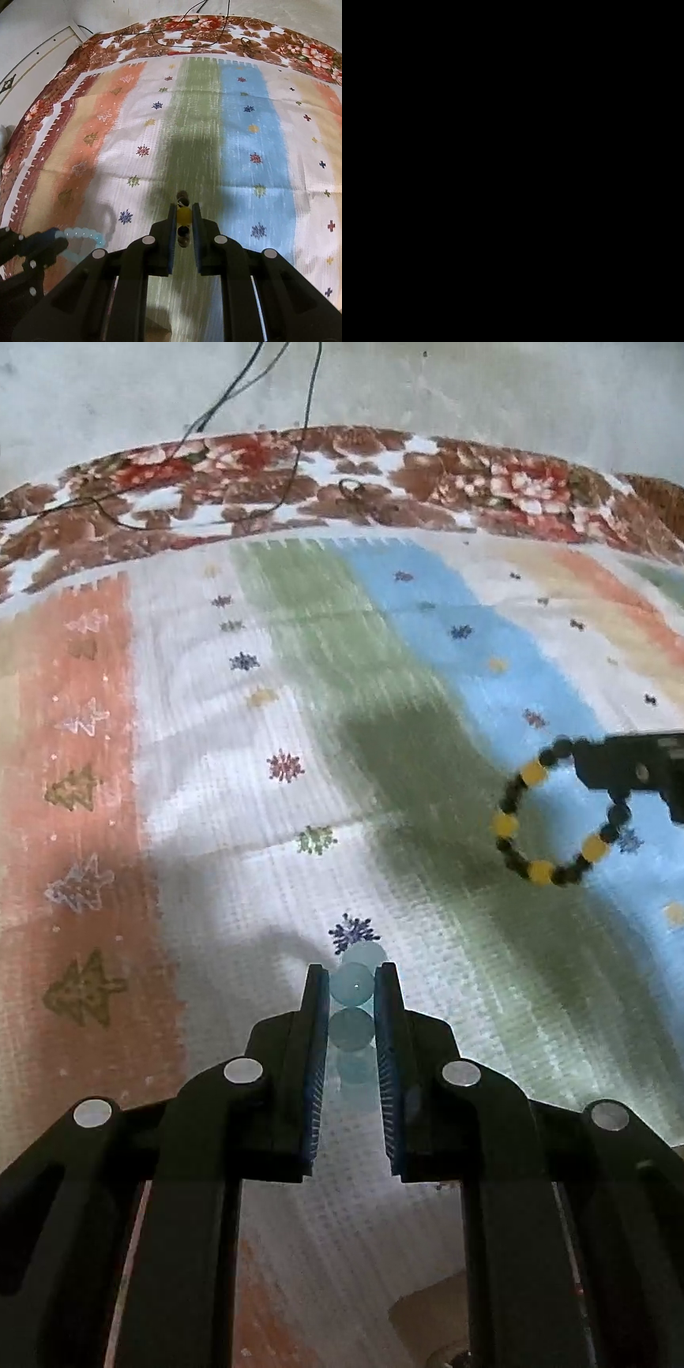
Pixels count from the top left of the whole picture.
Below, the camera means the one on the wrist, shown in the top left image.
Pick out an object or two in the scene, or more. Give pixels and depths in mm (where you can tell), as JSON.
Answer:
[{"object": "yellow-and-dark bead bracelet", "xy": [183, 214]}, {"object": "striped cloth", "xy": [251, 147], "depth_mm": 243}]

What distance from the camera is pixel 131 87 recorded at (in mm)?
378

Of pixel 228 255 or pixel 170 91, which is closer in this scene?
pixel 228 255

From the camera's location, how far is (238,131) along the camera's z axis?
0.262m

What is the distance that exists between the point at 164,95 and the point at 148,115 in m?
0.070

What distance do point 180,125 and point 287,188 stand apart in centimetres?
21.4

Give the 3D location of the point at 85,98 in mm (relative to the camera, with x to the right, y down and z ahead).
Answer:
(-255, -209, 393)

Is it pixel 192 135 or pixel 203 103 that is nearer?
pixel 192 135

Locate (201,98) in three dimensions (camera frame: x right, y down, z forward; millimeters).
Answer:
(62, -154, 315)

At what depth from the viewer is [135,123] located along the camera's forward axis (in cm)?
31.1

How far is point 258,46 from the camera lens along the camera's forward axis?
1.383 feet

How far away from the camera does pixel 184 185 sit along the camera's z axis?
9.23 inches

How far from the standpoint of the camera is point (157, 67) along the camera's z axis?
408 mm

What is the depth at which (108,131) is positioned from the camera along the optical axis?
1.033ft

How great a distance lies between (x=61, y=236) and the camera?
0.126 m

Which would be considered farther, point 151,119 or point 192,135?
point 151,119

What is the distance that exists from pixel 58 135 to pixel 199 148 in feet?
1.222
